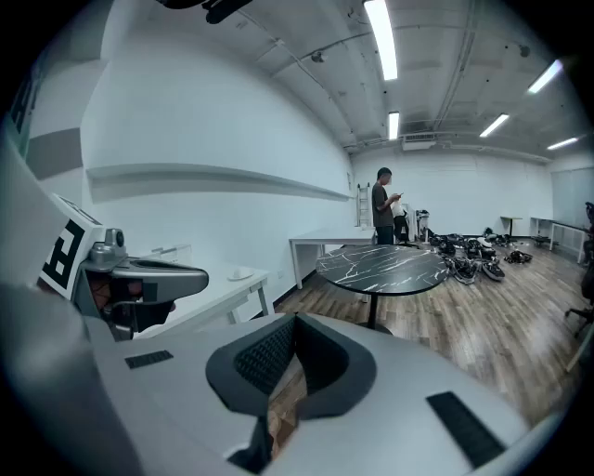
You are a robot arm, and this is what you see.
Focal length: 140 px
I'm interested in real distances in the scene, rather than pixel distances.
The estimated distance from the spot at pixel (407, 301) to the spot at pixel (184, 328) is 1.90 m.
In this image, the depth of the spot at pixel (184, 328) is roughly 0.37 m.
The spot at pixel (404, 206) is at a depth of 2.41 m.
The camera depth at the spot at pixel (415, 284) is 0.47 m.
